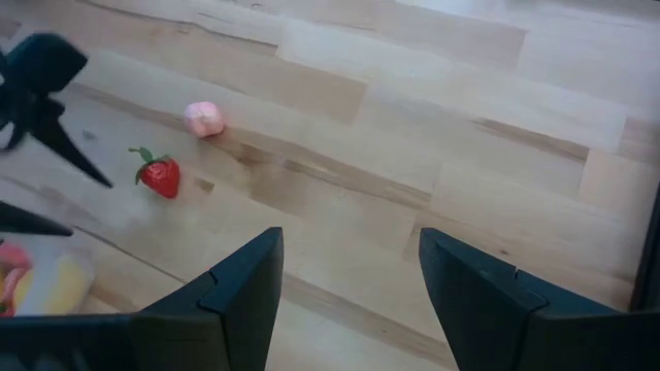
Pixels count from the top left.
[INFO] range to the strawberry located at (159, 173) from gripper tips: 0.236 m
[INFO] planar end effector move to the pink berry: left 0.116 m, up 0.008 m
[INFO] remaining fingertip advance to the pink berry: 0.190 m
